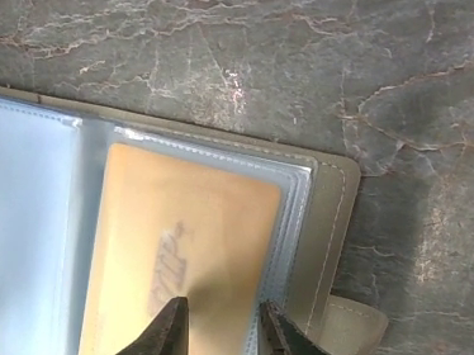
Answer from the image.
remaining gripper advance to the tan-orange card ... 0.023m
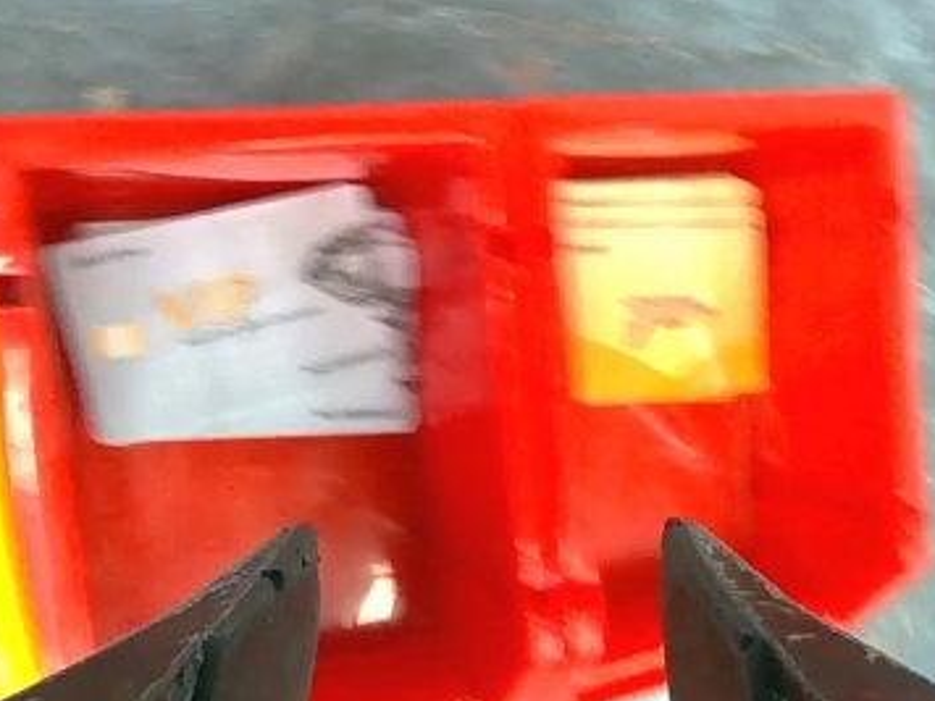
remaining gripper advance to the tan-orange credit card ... 0.168m
